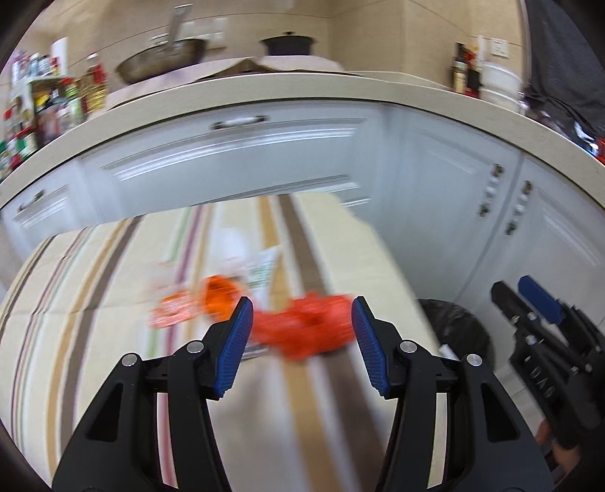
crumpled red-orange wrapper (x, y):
[303, 326]
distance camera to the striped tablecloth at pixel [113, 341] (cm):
17
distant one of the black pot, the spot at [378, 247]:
black pot
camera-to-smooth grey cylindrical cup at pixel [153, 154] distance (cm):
not found
